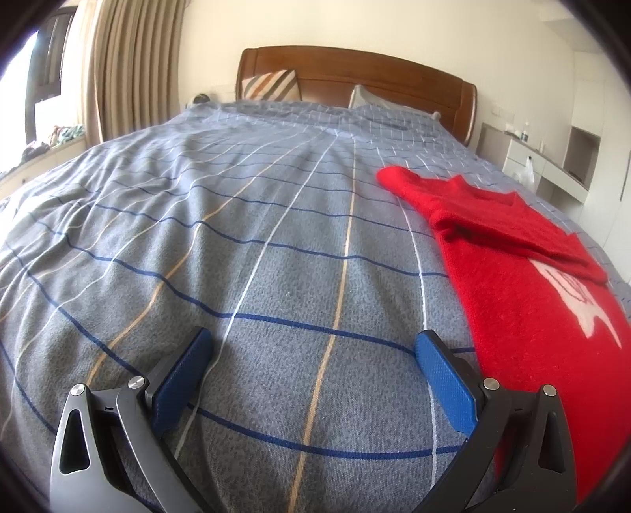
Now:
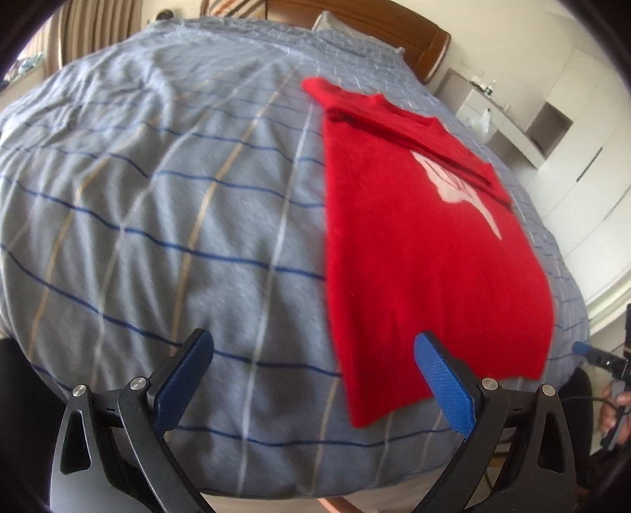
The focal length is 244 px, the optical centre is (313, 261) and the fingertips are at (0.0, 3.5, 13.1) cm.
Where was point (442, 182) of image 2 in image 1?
[573, 299]
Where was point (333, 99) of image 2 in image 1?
[427, 198]
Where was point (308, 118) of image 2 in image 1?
[413, 240]
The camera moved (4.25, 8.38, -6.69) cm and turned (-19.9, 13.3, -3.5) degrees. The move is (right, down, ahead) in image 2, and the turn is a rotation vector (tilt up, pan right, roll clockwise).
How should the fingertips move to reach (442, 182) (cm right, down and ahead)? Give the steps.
Match in image 1: (573, 299)
Lens distortion: too large to triangulate
Depth ≈ 23.2 cm
Right of the camera ≈ 14.4 cm
Down from the camera ≈ -8.8 cm
Offset = (right, down, depth) - fingertips = (14.4, -8.8, 23.2) - (0.0, 3.5, 13.1) = (14.4, -12.3, 10.1) cm
Between the fingers? no
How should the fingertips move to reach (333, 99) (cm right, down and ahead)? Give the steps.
Match in image 1: (427, 198)
Lens distortion: too large to triangulate
Depth ≈ 23.9 cm
Right of the camera ≈ 2.4 cm
Down from the camera ≈ -19.1 cm
Offset = (right, down, depth) - fingertips = (2.4, -19.1, 23.9) - (0.0, 3.5, 13.1) = (2.4, -22.6, 10.8) cm
Between the fingers? no
